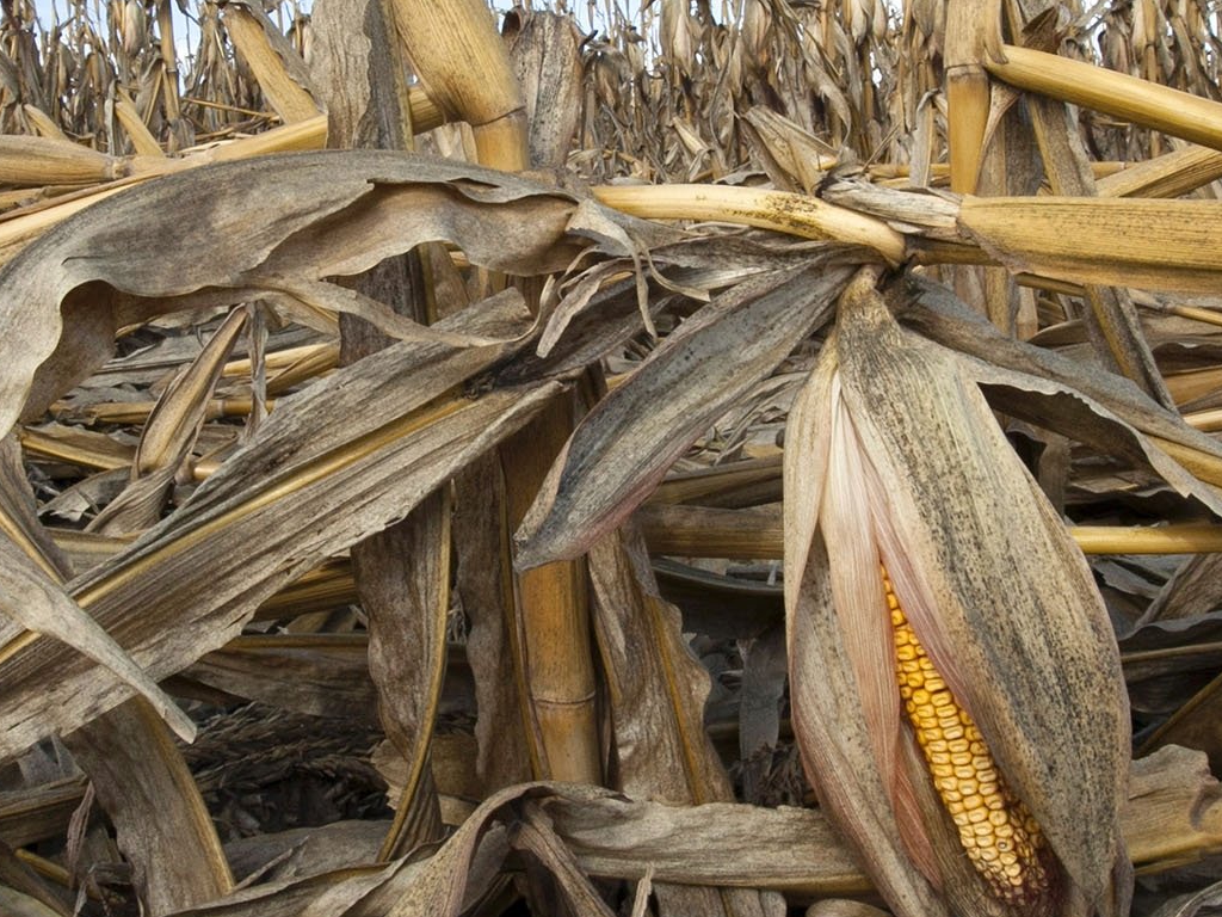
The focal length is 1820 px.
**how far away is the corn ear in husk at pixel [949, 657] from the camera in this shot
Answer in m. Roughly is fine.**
Looks like 0.53 meters.

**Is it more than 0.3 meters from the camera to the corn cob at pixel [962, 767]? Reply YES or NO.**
YES.

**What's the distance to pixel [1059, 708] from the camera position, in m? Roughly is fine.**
Depth: 0.53 meters.

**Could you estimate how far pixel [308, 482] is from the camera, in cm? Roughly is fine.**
Depth: 58 centimeters.

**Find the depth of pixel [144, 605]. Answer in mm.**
Close to 571 millimeters.

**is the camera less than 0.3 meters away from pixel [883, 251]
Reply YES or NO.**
NO.

